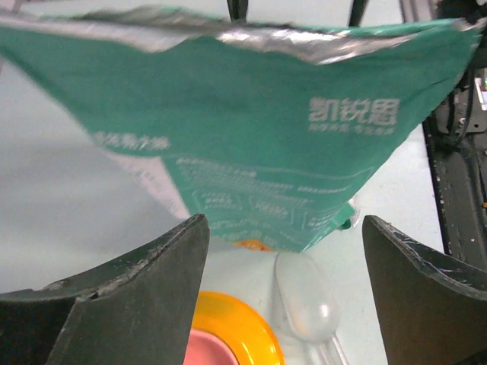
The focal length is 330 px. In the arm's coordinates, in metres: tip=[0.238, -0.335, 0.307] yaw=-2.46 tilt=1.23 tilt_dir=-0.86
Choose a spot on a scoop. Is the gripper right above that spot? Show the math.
Scoop: at (308, 296)
Spot straight below the gripper: (304, 273)
Offset right in the image ≈ 0.004 m
Offset up in the image ≈ -0.029 m
Image right, in the arm's axes = (cos(yaw), sin(yaw)) = (cos(-2.46), sin(-2.46)) = (-0.777, -0.630)
Image up, in the arm's axes = (-sin(yaw), cos(yaw)) = (0.630, -0.777)
Move = offset right × image right + offset up × image up = 0.004 × (-0.777, -0.630) + (-0.029) × (0.630, -0.777) = (-0.021, 0.020) m
Target = tip + move = (0.238, -0.335) + (-0.021, 0.020) = (0.217, -0.315) m
Distance to move = √((-0.021)² + 0.020²) = 0.029 m
Lined up (within 0.02 m)? 0.029 ≥ 0.02, so no
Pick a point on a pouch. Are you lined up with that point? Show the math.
Pouch: at (266, 129)
Spot straight below the gripper: (304, 273)
Offset right in the image ≈ -0.008 m
Offset up in the image ≈ 0.048 m
Image right, in the arm's axes = (cos(yaw), sin(yaw)) = (cos(-2.46), sin(-2.46)) = (-0.777, -0.630)
Image up, in the arm's axes = (-sin(yaw), cos(yaw)) = (0.630, -0.777)
Move = offset right × image right + offset up × image up = -0.008 × (-0.777, -0.630) + 0.048 × (0.630, -0.777) = (0.036, -0.032) m
Target = tip + move = (0.238, -0.335) + (0.036, -0.032) = (0.274, -0.367) m
Distance to move = √(0.036² + (-0.032)²) = 0.048 m
Lined up (within 0.02 m)? 0.048 ≥ 0.02, so no
